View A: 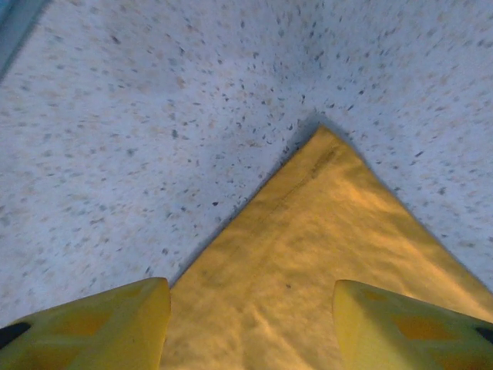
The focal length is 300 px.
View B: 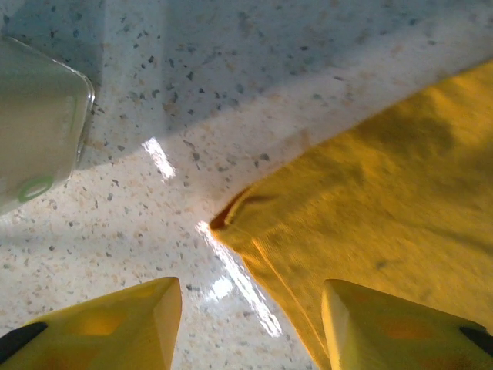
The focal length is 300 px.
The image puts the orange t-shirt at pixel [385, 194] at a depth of 10.1 centimetres.
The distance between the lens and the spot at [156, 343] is 7.3 centimetres.
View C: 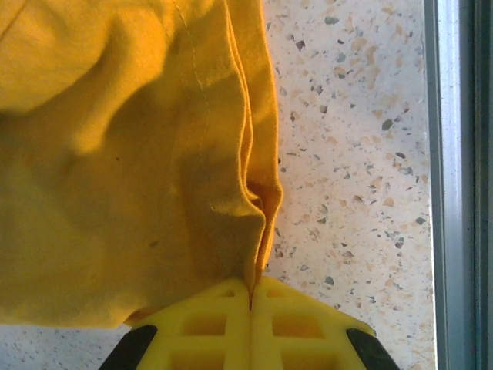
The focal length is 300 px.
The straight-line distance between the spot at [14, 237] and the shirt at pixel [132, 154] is 6.3 centimetres.
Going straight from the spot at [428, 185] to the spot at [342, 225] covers 2.8 centimetres.
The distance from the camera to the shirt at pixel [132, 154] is 10.6 centimetres.
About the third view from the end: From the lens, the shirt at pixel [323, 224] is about 17.2 centimetres away.
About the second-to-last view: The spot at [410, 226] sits 10.4 centimetres from the camera.
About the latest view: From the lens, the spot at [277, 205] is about 10.1 centimetres away.
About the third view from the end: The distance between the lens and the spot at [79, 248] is 16.9 centimetres.
